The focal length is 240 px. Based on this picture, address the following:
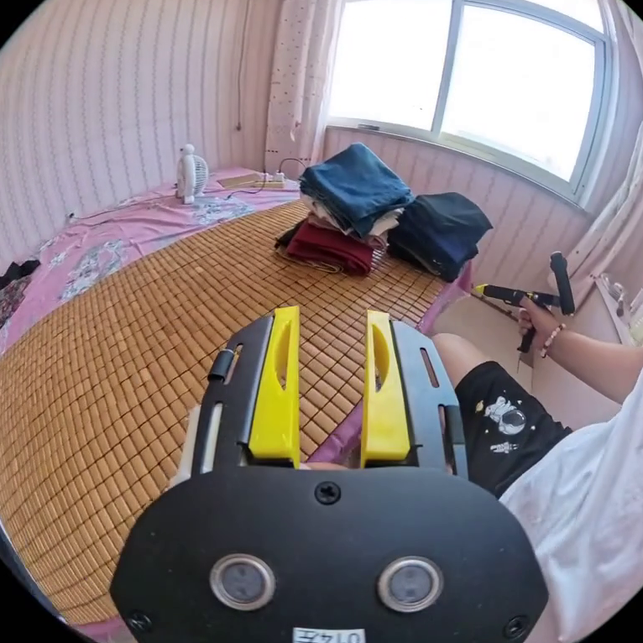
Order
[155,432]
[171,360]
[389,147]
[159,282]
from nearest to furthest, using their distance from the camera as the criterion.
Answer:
[155,432]
[171,360]
[159,282]
[389,147]

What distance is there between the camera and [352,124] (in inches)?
53.29

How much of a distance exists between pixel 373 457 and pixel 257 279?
2.193 ft

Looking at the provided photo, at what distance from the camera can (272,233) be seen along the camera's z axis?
86.4cm

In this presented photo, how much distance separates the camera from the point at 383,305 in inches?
25.27

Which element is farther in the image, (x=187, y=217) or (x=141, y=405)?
(x=187, y=217)

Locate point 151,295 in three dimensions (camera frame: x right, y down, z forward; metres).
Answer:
(-0.509, -0.071, 0.601)

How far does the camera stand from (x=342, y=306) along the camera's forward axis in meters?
0.62

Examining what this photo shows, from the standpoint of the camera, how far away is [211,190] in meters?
1.18

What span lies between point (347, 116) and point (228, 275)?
168.5cm

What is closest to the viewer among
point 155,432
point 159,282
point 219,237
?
point 155,432

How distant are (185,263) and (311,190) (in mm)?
478

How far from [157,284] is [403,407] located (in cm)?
79.1

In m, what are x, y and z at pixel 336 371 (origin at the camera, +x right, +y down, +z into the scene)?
(0.030, 0.106, 0.494)

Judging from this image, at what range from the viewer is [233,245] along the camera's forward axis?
2.612 feet

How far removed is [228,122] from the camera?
4.545ft

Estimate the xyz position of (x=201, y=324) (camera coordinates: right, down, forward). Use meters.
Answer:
(-0.303, 0.010, 0.552)

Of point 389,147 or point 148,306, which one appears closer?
point 148,306

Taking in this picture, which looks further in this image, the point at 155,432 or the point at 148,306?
the point at 148,306

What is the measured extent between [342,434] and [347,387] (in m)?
0.10

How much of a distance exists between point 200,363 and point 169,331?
14.0cm

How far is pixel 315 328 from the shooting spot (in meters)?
0.57

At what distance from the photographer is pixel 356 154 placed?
619mm
